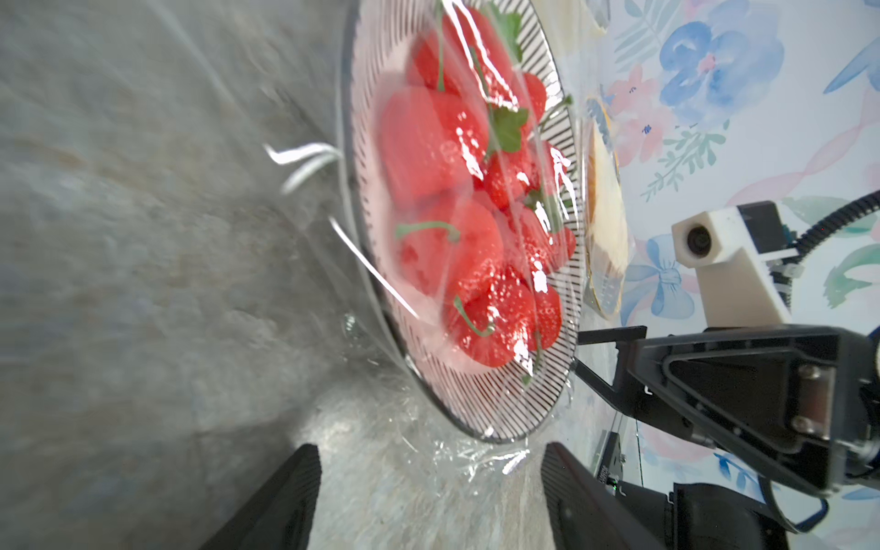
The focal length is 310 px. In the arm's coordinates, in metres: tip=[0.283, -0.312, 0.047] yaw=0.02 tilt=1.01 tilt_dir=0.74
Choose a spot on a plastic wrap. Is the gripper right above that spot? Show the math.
Plastic wrap: at (478, 220)
Going straight down, the gripper lands at: (365, 429)
Offset right in the picture ≈ 0.017 m
Offset up in the picture ≈ 0.073 m
Picture right, in the arm's axes = (cos(yaw), sin(yaw)) = (cos(0.02), sin(0.02)) = (1.000, 0.020)
Picture up, in the arm's axes = (-sin(yaw), cos(yaw)) = (-0.020, 1.000)
Move = offset right × picture right + offset up × picture up = 0.017 × (1.000, 0.020) + 0.073 × (-0.020, 1.000) = (0.016, 0.073) m
Target = tip + move = (0.283, -0.312) + (0.016, 0.073) = (0.299, -0.239) m
Length of the move = √(0.016² + 0.073²) = 0.075 m
Lined up (within 0.02 m)? 0.075 ≥ 0.02, so no
